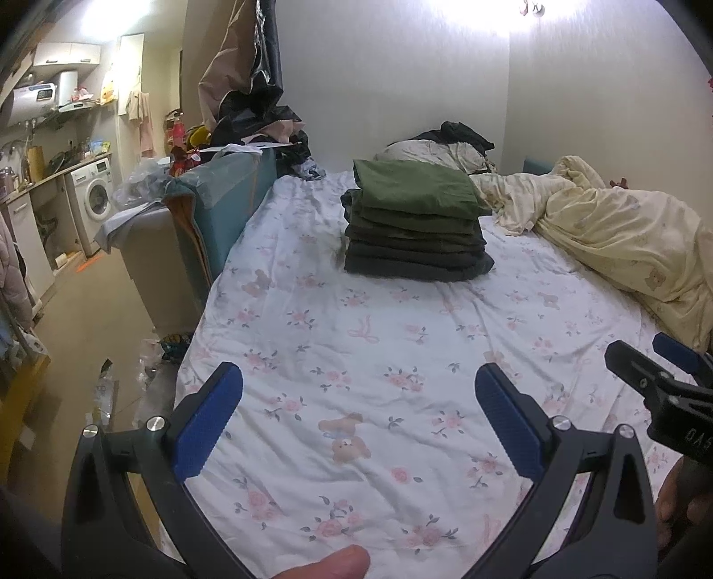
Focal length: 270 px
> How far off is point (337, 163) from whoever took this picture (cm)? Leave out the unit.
146.1
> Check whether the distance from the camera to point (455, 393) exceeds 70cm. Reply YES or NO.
NO.
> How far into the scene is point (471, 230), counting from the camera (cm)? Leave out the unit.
50.8
